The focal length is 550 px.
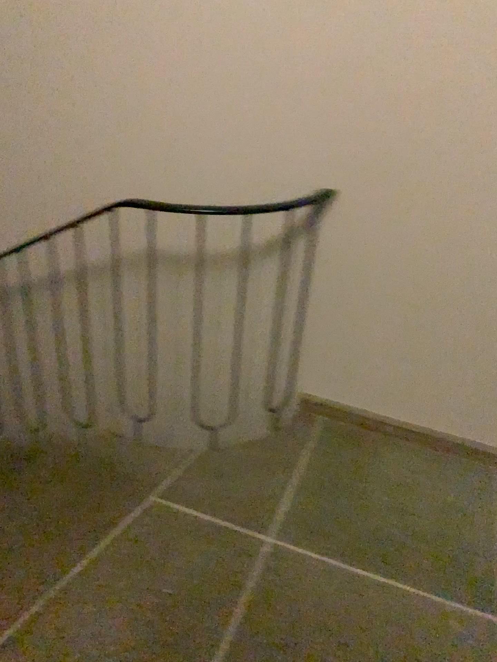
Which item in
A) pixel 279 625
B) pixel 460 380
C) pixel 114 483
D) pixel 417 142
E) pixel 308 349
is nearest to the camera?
pixel 279 625

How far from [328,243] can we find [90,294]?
1.11 meters

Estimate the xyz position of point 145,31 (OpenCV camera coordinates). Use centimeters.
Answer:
(-35, -99, 186)

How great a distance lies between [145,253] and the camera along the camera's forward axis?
2254 mm

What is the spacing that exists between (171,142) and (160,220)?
305mm

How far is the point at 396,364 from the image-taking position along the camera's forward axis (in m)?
2.08

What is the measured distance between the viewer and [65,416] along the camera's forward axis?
2760mm

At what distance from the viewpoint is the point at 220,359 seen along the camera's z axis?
235cm

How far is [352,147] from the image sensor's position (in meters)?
1.79

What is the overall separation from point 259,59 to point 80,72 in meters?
0.69

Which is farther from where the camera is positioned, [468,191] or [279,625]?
[468,191]

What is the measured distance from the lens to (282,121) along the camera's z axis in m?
1.83

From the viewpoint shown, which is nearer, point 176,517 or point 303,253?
point 176,517

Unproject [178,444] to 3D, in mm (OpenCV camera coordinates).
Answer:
(-330, 580, 2643)

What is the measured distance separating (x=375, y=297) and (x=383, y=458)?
0.60m

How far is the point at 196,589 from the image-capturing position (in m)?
1.52

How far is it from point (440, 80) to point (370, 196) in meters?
0.40

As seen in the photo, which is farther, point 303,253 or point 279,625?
point 303,253

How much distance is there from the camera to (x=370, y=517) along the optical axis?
5.90 feet

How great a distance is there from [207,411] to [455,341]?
3.69ft

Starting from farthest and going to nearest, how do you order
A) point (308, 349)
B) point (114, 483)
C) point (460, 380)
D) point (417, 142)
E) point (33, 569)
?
point (308, 349)
point (460, 380)
point (114, 483)
point (417, 142)
point (33, 569)

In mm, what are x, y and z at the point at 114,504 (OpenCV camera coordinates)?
(-429, 580, 1773)

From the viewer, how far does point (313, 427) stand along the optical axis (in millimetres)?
2203
